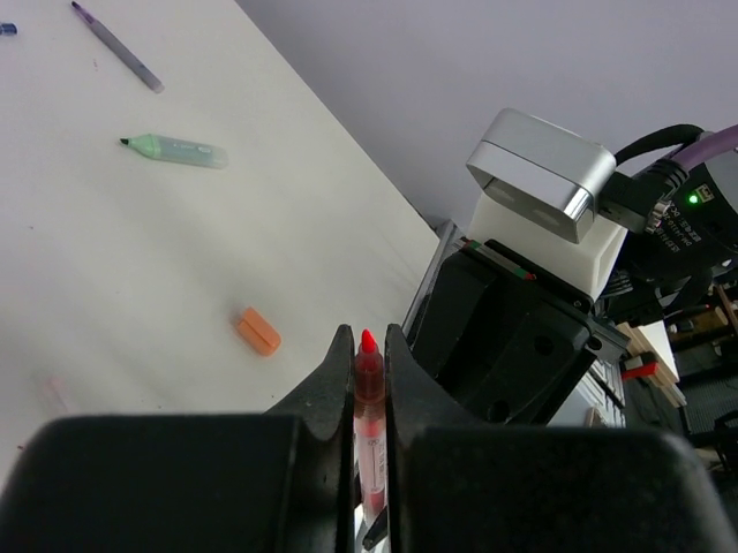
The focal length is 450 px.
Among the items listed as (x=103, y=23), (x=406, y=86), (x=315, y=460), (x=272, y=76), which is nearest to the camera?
(x=315, y=460)

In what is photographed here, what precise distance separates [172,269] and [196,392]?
0.353 feet

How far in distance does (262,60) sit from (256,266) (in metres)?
0.329

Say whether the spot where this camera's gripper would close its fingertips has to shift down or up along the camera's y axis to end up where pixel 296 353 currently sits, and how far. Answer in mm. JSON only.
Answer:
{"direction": "down", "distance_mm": 54}

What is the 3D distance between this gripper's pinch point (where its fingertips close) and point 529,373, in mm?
67

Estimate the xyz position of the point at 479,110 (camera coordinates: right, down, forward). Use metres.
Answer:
(0.155, -0.251, 0.672)

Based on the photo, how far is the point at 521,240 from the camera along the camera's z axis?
190mm

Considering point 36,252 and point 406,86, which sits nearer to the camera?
point 36,252

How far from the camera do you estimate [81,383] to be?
0.302 m

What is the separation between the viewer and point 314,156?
0.598 meters

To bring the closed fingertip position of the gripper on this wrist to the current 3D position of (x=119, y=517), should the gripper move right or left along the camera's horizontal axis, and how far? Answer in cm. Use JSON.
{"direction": "left", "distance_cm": 1.6}

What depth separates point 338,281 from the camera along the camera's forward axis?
524mm

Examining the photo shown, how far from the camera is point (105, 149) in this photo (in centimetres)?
38.9

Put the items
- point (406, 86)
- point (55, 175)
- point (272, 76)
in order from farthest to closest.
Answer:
point (406, 86) → point (272, 76) → point (55, 175)

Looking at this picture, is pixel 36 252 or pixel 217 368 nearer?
pixel 36 252

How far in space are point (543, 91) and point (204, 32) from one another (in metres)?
0.455

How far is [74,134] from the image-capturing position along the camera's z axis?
1.232ft

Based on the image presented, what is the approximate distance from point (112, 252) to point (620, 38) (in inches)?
24.71

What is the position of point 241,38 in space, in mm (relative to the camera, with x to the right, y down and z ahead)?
(-179, -322, 600)

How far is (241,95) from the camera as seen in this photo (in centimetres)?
54.9

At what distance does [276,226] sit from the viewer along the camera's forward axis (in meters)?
0.493

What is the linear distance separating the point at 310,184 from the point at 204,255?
197 millimetres

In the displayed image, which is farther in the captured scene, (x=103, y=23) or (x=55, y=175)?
(x=103, y=23)

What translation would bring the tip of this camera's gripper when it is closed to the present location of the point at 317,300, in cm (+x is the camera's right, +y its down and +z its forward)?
(-6.1, 0.5, 33.9)

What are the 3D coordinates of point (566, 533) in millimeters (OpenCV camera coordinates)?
(13, 17, 30)

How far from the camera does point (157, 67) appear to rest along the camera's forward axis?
0.473 metres

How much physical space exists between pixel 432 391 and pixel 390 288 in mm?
498
